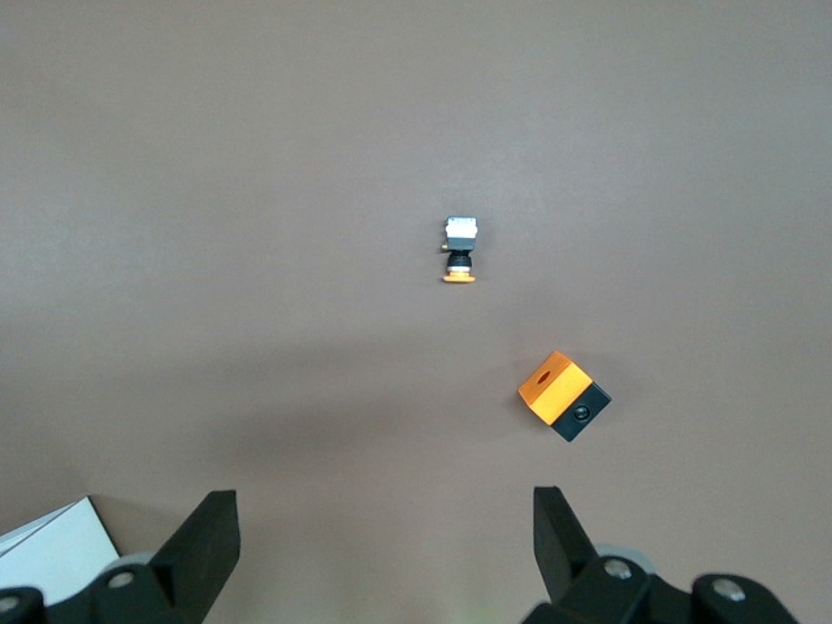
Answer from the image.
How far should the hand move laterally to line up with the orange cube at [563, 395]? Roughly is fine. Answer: 18 cm to the right
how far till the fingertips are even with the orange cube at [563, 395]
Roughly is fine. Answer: 40 cm
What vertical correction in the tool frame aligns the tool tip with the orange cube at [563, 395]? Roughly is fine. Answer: 8 cm down
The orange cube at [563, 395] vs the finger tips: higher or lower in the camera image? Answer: higher
